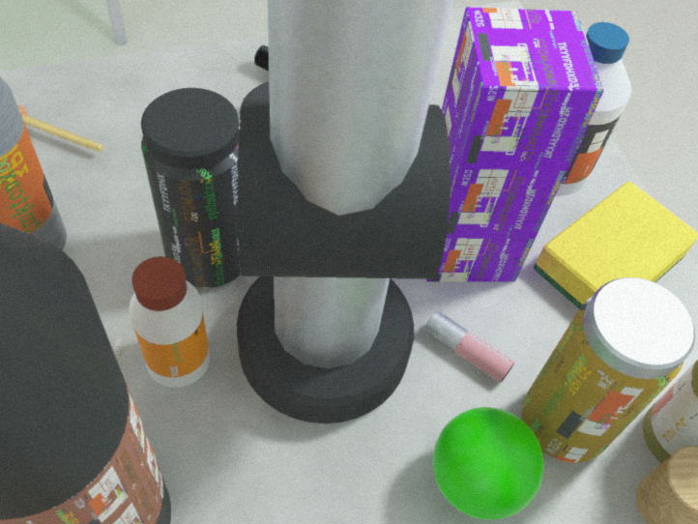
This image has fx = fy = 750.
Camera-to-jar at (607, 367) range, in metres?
0.400 meters
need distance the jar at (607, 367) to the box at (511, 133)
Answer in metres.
0.145 meters
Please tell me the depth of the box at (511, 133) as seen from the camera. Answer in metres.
0.442 meters
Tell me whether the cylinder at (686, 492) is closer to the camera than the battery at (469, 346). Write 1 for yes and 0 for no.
1
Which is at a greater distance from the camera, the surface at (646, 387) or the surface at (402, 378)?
the surface at (402, 378)
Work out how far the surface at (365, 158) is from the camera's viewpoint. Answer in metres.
0.318 meters
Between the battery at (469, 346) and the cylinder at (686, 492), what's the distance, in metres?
0.161 meters
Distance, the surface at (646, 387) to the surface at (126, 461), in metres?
0.266 meters
